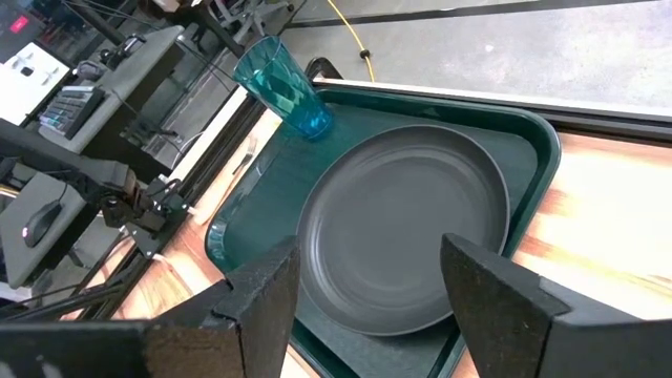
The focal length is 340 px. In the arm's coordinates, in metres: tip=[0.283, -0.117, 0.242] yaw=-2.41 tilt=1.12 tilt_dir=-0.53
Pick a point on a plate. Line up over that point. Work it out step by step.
Plate: at (404, 227)
Spot straight below the gripper: (520, 375)
Gap right in the picture ≈ -0.077 m
Gap up in the picture ≈ 0.161 m
Picture right, in the arm's axes = (cos(yaw), sin(yaw)) = (cos(-2.41), sin(-2.41)) = (-0.744, -0.668)
Picture up, in the arm's axes = (-sin(yaw), cos(yaw)) = (0.668, -0.744)
Move = gap right * picture right + gap up * picture up = -0.077 * (-0.744, -0.668) + 0.161 * (0.668, -0.744) = (0.165, -0.068) m
Target = tip + move = (0.283, -0.117) + (0.165, -0.068) = (0.448, -0.185) m
Length of the move = sqrt(0.165^2 + (-0.068)^2) = 0.178 m
Lined up before the move (within 0.02 m)? 0.178 >= 0.02, so no
